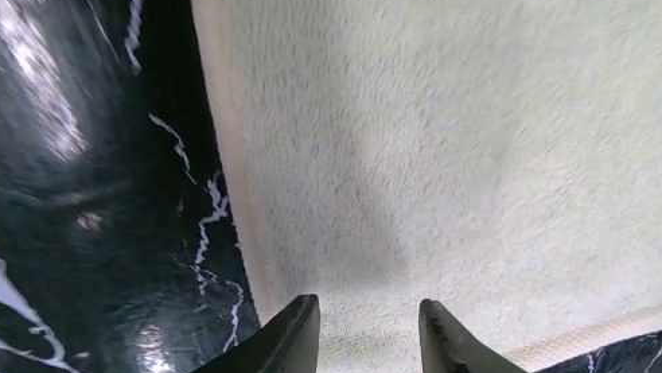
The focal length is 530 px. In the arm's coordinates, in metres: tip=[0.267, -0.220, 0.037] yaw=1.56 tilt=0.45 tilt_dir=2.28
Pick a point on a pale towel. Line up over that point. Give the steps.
Pale towel: pixel (529, 120)
Going straight down, the gripper lands at: (352, 281)
Offset right in the picture ≈ 0.056 m
Offset up in the picture ≈ 0.044 m
Picture right, in the arm's axes = (cos(yaw), sin(yaw)) = (cos(1.56), sin(1.56)) = (0.011, 1.000)
Picture up, in the arm's axes = (-sin(yaw), cos(yaw)) = (-1.000, 0.011)
Move = offset right · picture right + offset up · picture up = 0.056 · (0.011, 1.000) + 0.044 · (-1.000, 0.011) = (-0.043, 0.056) m
New position = tip + move = (0.267, -0.220) + (-0.043, 0.056) = (0.224, -0.164) m
Length of the move = √((-0.043)² + 0.056²) = 0.071 m
Lined up already (within 0.02 m)? 0.071 ≥ 0.02, so no
